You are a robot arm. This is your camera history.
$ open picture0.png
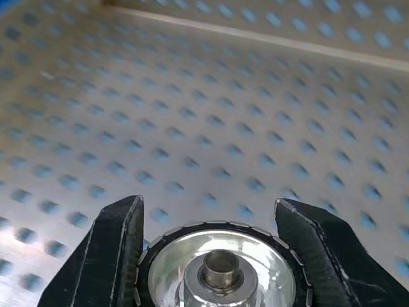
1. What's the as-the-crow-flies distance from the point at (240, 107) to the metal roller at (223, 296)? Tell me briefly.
I'd say 150mm.
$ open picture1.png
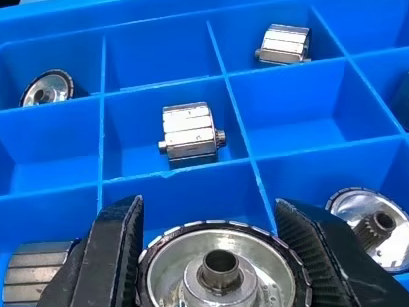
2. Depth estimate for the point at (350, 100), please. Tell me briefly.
That's 174mm.
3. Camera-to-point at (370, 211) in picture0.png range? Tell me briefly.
The depth is 170mm.
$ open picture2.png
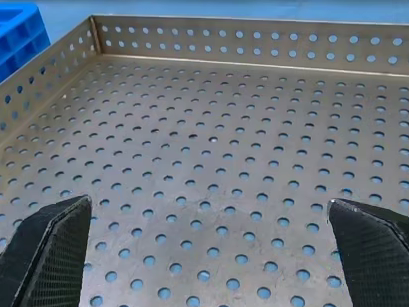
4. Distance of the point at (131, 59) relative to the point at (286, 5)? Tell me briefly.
Roughly 194mm in a straight line.
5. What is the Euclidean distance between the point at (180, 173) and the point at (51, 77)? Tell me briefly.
I'd say 167mm.
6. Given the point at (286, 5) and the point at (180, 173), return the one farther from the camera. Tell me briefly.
Farther: the point at (286, 5)
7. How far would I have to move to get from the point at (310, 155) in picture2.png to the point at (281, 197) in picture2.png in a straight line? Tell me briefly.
approx 43mm
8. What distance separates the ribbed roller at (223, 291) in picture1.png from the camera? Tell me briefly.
Its depth is about 74mm.
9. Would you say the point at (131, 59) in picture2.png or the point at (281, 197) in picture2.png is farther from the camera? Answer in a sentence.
The point at (131, 59) in picture2.png is the more distant one.
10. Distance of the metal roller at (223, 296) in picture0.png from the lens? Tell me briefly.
The metal roller at (223, 296) in picture0.png sits about 72mm away.
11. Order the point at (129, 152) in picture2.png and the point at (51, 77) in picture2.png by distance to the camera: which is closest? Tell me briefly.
the point at (129, 152) in picture2.png
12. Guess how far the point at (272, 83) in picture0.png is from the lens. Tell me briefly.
I'd say 226mm.
